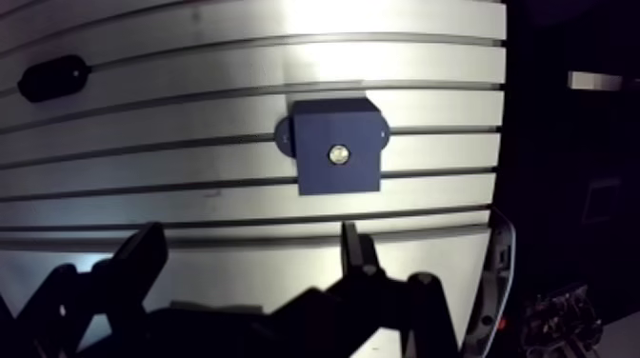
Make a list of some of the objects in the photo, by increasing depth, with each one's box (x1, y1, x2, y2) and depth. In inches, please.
- dark blue box: [291, 98, 390, 195], 12.1 in
- black oval object: [18, 55, 90, 103], 12.6 in

